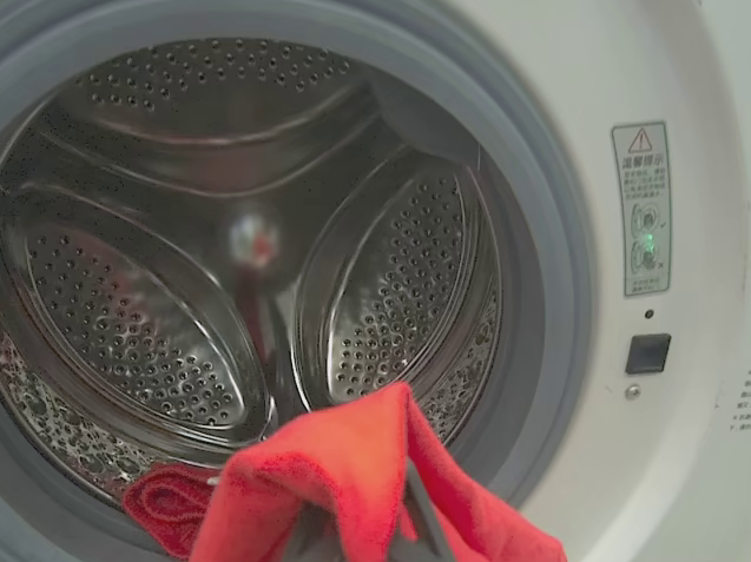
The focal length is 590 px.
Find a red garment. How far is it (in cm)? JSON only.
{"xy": [166, 497], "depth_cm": 34.6}
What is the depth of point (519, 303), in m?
0.279
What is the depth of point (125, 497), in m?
0.339
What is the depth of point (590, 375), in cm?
28.7
